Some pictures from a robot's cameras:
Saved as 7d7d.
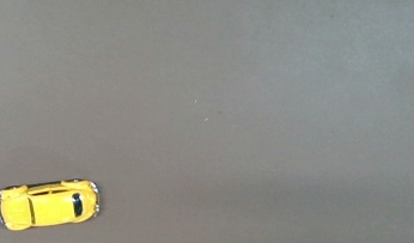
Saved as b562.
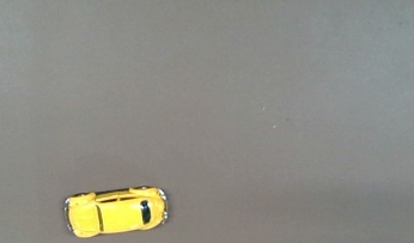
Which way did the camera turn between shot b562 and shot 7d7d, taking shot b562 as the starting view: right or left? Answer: right
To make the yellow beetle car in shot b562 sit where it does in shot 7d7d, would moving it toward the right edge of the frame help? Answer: no
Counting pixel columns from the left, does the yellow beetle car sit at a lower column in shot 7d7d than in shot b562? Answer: yes
